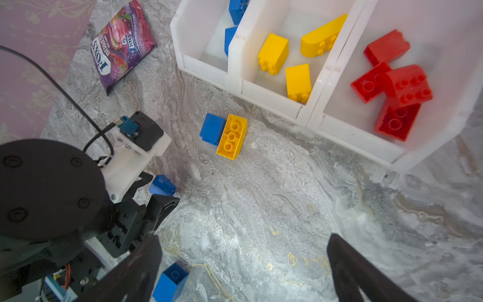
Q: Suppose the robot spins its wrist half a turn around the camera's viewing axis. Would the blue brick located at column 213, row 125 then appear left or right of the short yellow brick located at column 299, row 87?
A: right
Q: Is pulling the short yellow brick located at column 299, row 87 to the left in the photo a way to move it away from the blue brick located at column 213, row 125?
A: no
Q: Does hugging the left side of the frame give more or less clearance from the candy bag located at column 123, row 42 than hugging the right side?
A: less
